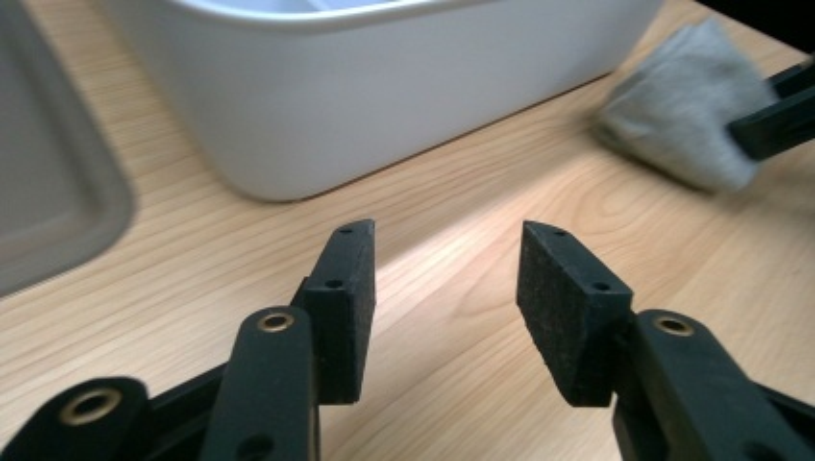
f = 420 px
I'm about to grab the grey cloth at pixel column 694, row 87. How wide is it in centimetres?
Answer: about 8 centimetres
What's the distance to the white divided organizer box at pixel column 316, row 87 from the camera position in centimetres?
Answer: about 13 centimetres
What's the distance to the grey cloth at pixel column 694, row 87 from the camera position in centimetres?
Answer: about 20 centimetres
